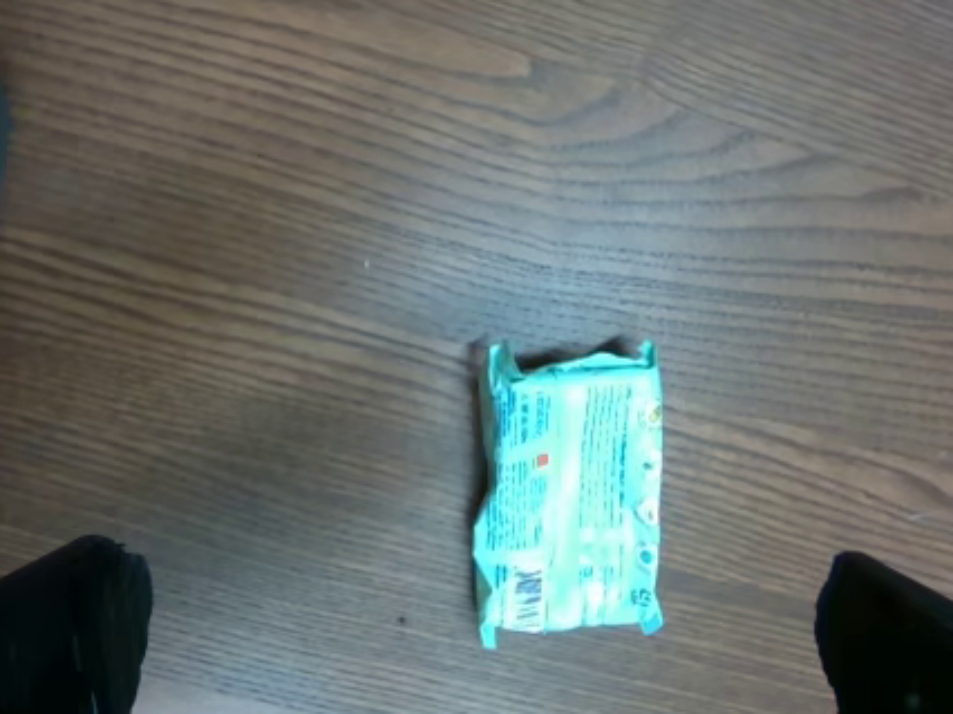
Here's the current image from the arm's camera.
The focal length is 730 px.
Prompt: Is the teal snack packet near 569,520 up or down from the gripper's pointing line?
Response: In the gripper's frame, pointing straight at the teal snack packet near 569,520 requires the gripper to move down.

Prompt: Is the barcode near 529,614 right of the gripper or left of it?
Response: From the hand's current position, the barcode near 529,614 is to the right.

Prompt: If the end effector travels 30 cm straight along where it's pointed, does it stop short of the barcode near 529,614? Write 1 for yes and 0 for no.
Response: 0

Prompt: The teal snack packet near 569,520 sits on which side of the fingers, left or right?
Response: Aligning the TCP with the teal snack packet near 569,520 requires a shift to the right.

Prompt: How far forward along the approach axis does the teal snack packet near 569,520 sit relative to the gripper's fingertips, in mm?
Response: The gripper's remaining advance to be level with the teal snack packet near 569,520 is 152 mm.

